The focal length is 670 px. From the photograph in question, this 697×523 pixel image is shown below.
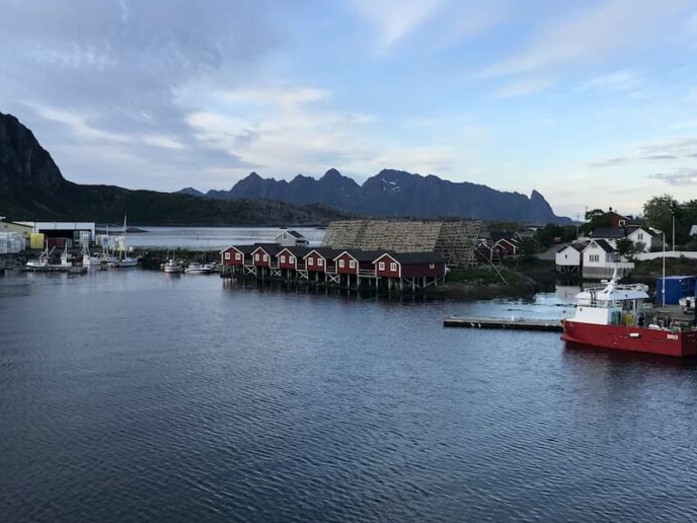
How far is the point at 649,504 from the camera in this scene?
741 inches

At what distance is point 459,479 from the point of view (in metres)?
20.4

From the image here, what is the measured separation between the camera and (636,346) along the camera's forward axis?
38.9 m

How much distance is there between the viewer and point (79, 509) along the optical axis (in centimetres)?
1847

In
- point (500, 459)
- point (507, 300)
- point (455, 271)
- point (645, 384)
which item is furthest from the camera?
point (455, 271)

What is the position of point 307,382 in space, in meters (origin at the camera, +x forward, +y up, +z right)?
(32.48, -5.85, -1.97)

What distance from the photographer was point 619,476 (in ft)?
68.1

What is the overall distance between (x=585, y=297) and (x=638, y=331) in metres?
4.57

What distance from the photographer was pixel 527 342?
141 ft

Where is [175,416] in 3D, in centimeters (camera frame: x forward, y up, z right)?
(2678, -614, -685)

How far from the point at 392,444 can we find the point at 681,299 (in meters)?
33.5

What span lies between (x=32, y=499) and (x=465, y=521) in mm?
12034

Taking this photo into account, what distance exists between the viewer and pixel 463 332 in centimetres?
4639

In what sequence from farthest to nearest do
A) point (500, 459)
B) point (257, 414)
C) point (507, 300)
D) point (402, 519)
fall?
point (507, 300) → point (257, 414) → point (500, 459) → point (402, 519)

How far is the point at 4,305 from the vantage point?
198 ft

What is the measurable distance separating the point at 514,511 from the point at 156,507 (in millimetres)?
9825

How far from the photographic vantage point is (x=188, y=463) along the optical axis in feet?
71.2

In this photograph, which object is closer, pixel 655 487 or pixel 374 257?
pixel 655 487

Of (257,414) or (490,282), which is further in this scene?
(490,282)

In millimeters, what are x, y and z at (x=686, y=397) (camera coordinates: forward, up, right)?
(29686, -6045, 14962)

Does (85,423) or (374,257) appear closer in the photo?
(85,423)

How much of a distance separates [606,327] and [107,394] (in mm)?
27779

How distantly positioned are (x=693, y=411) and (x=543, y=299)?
3720 cm
